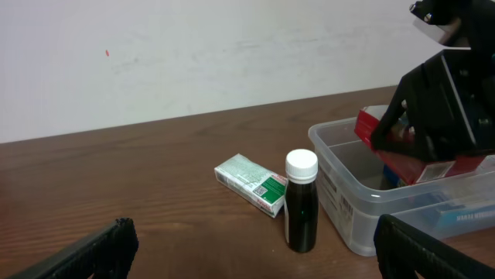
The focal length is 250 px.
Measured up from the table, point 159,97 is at 5.6 cm.
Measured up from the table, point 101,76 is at 12.3 cm.
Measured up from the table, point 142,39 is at 18.6 cm.
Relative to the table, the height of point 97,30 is 21.4 cm.
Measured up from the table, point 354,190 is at 8.7 cm.
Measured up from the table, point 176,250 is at 0.0 cm.
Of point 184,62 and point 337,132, point 337,132 is lower.
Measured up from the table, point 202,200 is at 0.0 cm.
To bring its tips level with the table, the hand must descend 17.0 cm.
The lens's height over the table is 24.7 cm.
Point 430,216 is 5.1 cm above the table.
